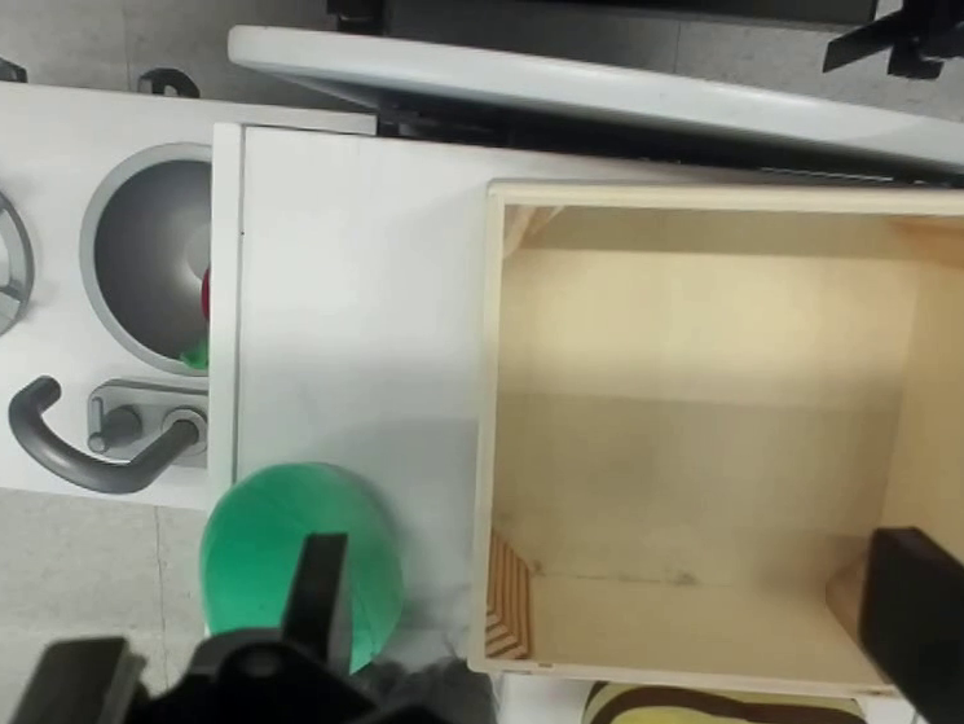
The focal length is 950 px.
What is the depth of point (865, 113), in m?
0.226
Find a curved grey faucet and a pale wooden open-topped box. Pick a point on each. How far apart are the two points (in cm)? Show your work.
Curved grey faucet: pixel (95, 474), depth ≈ 57.0 cm
Pale wooden open-topped box: pixel (767, 347), depth ≈ 28.8 cm
Gap across the image ≈ 30.9 cm
Depth gap = 57.0 - 28.8 = 28.2 cm
Distance = √(gap across the image² + depth gap²) = √(30.9² + 28.2²) = 41.8 cm
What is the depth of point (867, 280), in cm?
27.9
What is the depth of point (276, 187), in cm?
29.2
